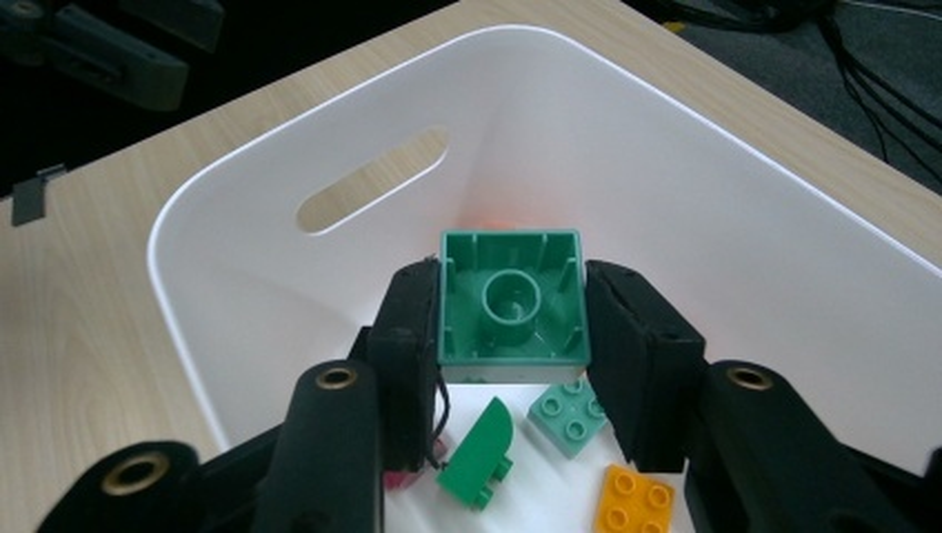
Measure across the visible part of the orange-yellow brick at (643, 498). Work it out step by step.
Real size ≈ 3.4 cm
Endpoints: (598, 498), (672, 498)
Size in pixels = 672 - 598 = 74 px
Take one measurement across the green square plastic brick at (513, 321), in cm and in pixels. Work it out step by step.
Real size ≈ 3.1 cm
Endpoints: (513, 232), (513, 383)
Size in pixels = 383 - 232 = 151 px
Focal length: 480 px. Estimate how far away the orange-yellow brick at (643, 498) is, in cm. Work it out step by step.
Distance from the camera = focal length × real size / size in pixels = 480 × 3.4 / 74 = 22.1 cm
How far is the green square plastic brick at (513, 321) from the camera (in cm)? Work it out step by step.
Distance from the camera = focal length × real size / size in pixels = 480 × 3.1 / 151 = 9.9 cm
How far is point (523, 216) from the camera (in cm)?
29.5
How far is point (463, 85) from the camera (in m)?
0.22
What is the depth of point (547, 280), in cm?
10.8
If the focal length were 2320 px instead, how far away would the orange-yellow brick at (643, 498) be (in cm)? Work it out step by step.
Distance from the camera = focal length × real size / size in pixels = 2320 × 3.4 / 74 = 106.6 cm
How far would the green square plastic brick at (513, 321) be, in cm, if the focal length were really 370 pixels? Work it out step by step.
Distance from the camera = focal length × real size / size in pixels = 370 × 3.1 / 151 = 7.6 cm
